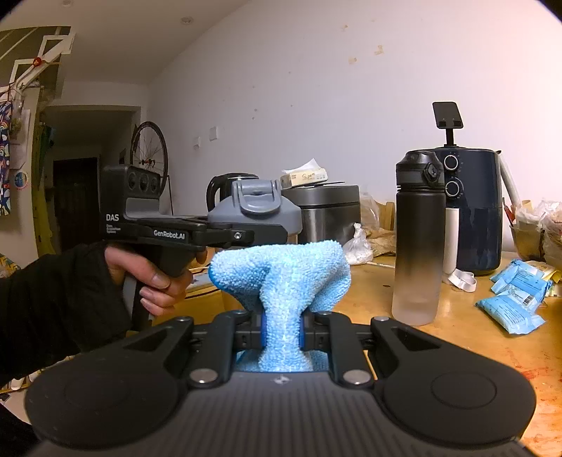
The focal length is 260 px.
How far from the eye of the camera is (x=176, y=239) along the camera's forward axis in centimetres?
18.1

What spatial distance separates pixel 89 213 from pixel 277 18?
365.7 centimetres

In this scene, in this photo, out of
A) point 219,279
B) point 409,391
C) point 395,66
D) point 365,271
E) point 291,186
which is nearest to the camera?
point 409,391

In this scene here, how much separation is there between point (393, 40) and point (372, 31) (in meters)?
0.120

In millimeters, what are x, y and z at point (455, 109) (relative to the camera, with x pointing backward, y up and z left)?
(-471, 307, -424)

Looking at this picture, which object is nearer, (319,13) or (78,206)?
(319,13)

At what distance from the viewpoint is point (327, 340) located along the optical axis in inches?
3.52

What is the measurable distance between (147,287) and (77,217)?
158.85 inches

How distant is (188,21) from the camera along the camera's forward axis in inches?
55.42

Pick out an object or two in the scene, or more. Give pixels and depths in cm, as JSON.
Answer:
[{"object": "bunched blue cloth", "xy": [281, 278], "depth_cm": 10.5}, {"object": "black bottle", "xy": [418, 239], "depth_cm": 30.8}, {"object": "bench", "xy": [457, 316], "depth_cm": 32.2}]

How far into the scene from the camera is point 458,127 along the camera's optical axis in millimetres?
449

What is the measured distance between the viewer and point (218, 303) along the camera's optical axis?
18.02 inches

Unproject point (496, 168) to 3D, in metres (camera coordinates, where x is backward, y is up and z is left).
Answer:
(-0.422, 0.153, -0.489)

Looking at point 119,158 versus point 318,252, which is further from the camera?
point 119,158

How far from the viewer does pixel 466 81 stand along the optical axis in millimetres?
669

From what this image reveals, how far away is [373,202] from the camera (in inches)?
34.38

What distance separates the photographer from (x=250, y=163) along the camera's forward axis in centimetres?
147.3

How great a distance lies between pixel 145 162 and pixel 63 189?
2193 millimetres
